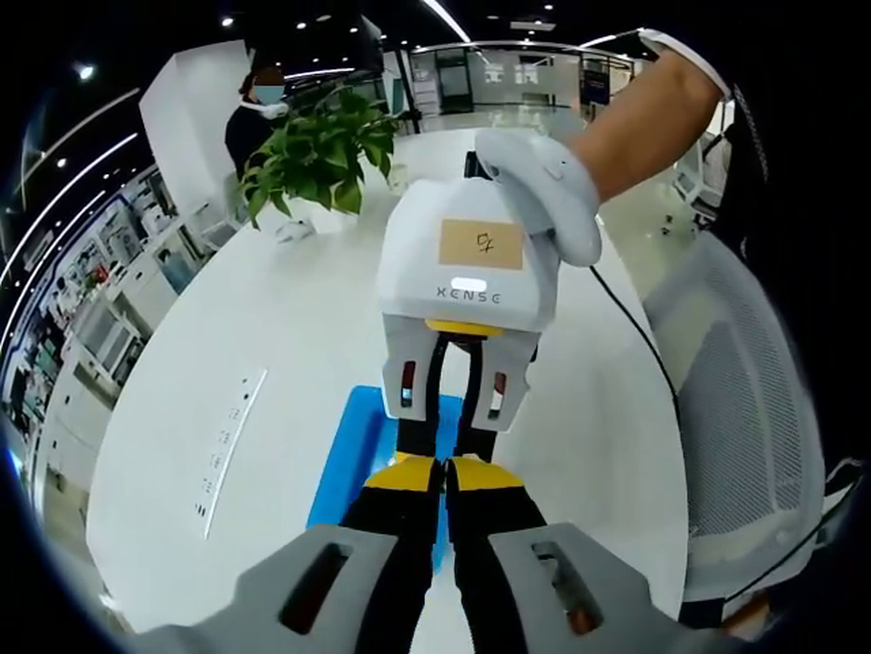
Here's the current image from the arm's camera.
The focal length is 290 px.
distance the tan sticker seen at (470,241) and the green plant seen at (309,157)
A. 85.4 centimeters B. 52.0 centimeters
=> B
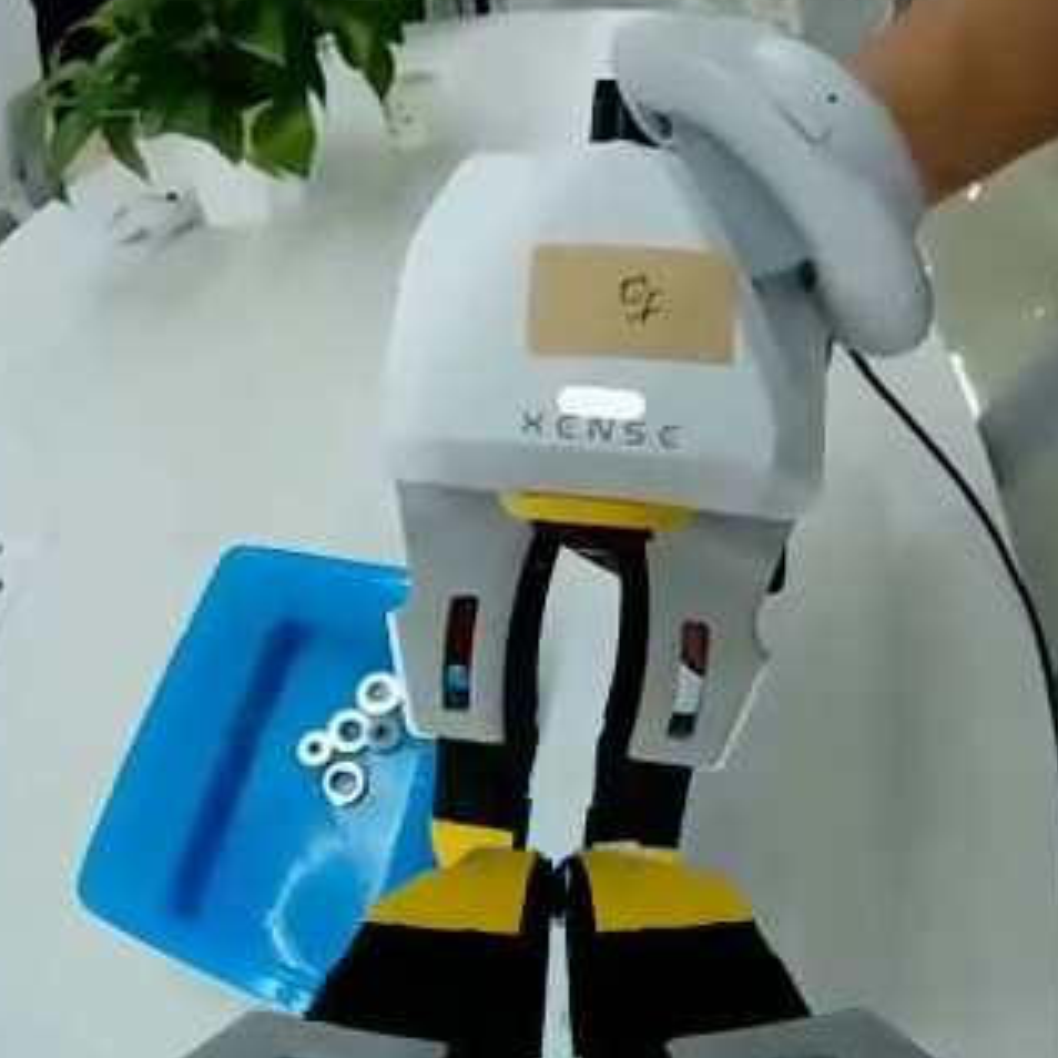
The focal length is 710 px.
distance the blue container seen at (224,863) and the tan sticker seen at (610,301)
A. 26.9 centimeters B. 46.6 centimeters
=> A
